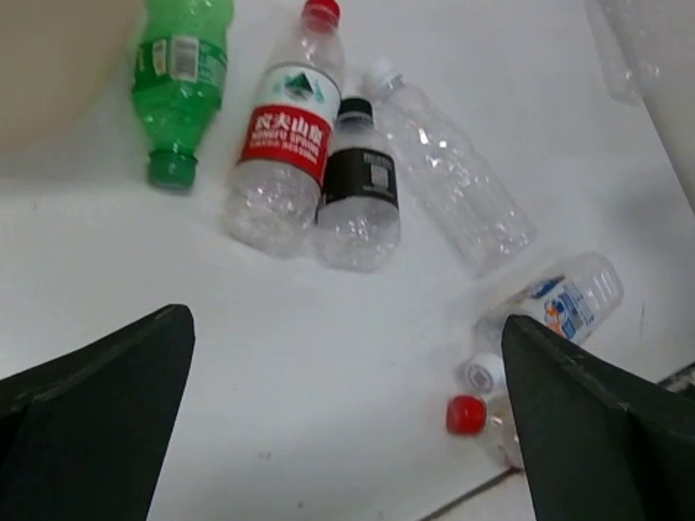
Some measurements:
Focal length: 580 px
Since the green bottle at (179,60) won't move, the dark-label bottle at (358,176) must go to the left in the image to meet it.
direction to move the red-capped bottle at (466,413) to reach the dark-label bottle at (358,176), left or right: left
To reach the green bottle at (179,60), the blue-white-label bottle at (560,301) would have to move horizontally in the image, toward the left.
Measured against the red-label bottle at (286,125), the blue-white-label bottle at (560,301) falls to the right in the image.
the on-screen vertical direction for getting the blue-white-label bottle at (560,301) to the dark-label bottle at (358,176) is up
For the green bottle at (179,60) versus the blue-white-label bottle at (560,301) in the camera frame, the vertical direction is up.
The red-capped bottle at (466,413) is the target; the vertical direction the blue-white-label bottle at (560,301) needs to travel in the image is down.
